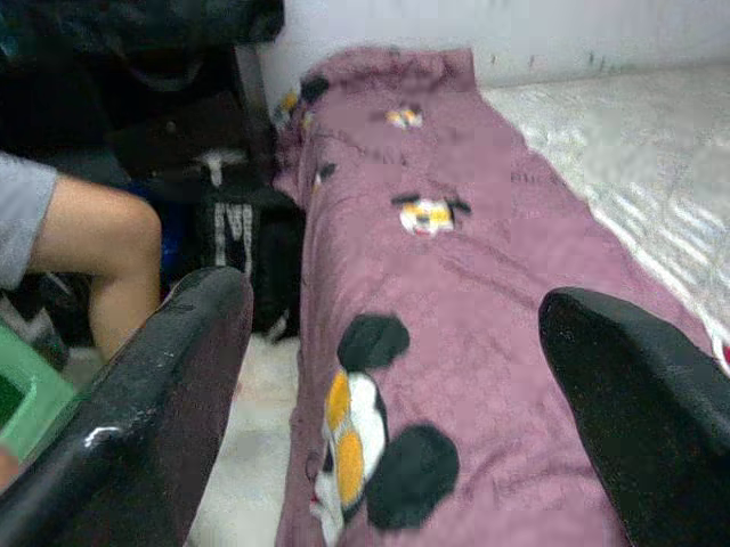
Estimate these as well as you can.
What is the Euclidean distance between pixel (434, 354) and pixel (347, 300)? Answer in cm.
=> 16.3cm.
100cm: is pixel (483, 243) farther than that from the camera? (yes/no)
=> No.
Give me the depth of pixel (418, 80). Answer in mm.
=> 1275mm.
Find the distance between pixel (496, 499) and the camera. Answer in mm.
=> 392mm.
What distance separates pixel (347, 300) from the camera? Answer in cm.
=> 64.6cm.
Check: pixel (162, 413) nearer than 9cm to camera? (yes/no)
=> Yes.
